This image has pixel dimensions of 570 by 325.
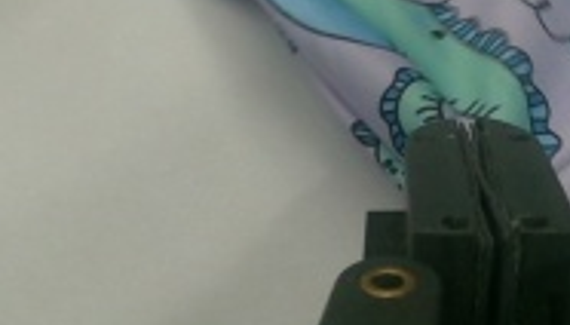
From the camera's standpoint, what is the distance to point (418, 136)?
0.325ft

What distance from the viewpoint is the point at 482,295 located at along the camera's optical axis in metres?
0.081

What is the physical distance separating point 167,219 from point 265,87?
0.035 meters

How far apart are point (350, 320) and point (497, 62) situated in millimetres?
76

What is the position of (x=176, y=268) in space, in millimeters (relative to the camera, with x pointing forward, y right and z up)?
(132, -20, -20)

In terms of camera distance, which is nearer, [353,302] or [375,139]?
[353,302]

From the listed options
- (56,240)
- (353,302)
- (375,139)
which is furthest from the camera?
(56,240)

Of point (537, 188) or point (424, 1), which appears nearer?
point (537, 188)

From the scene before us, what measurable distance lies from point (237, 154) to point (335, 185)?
2.3 cm

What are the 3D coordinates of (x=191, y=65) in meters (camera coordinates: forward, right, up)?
(0.157, -0.021, 0.022)

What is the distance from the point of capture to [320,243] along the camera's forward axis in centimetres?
12.7

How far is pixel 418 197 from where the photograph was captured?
0.274 feet

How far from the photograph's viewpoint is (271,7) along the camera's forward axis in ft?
0.471

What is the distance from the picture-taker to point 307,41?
0.443 feet

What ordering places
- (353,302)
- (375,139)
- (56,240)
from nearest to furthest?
(353,302) → (375,139) → (56,240)

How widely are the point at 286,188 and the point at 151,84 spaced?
44mm

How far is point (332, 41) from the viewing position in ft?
0.436

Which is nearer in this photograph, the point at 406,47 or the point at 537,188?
the point at 537,188

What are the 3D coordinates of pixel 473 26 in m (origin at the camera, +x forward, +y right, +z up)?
(0.135, 0.040, 0.029)

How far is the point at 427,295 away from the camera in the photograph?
0.227ft

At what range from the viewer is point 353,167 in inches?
4.98
